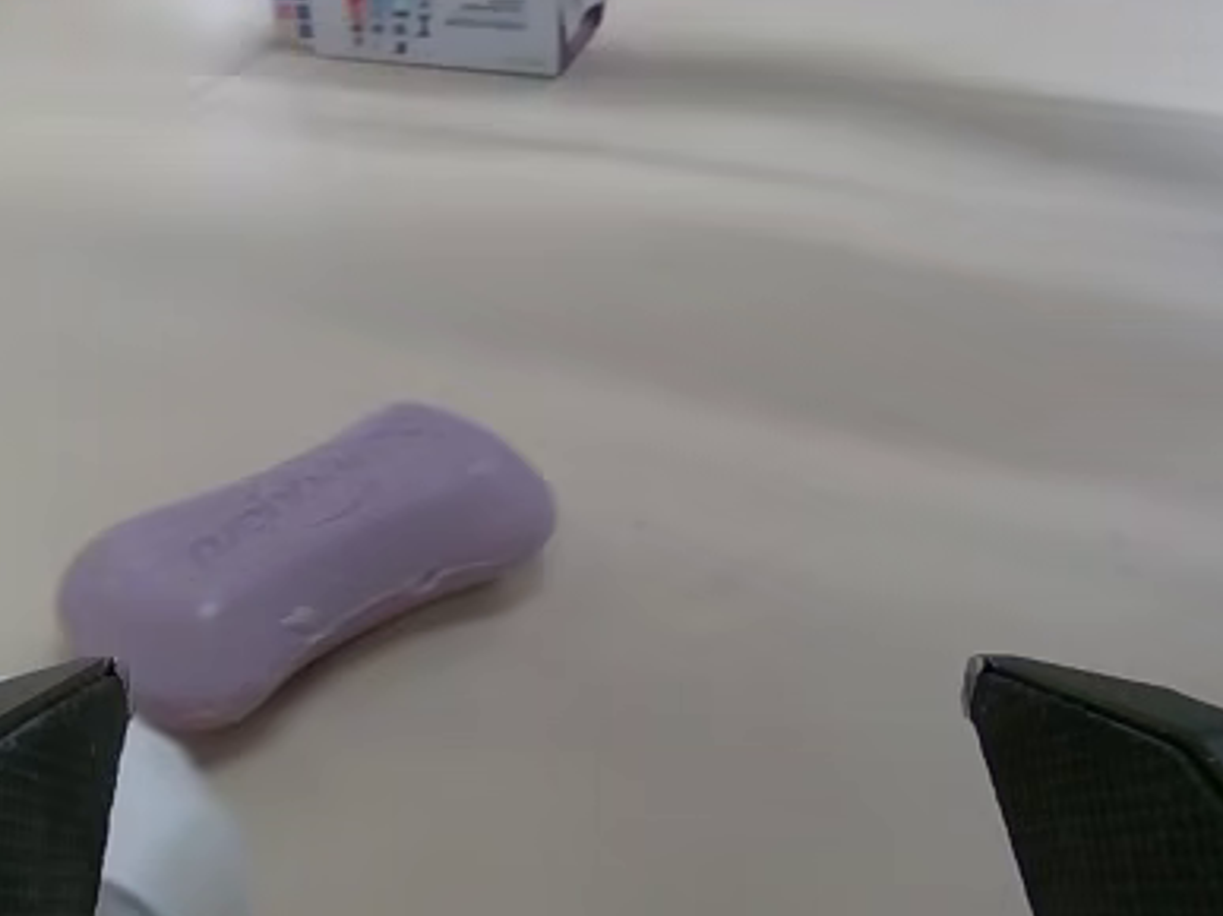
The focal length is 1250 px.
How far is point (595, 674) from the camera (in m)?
0.199
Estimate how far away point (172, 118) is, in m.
0.422
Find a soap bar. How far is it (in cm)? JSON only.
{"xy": [229, 585], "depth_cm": 19.3}
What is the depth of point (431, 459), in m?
0.216
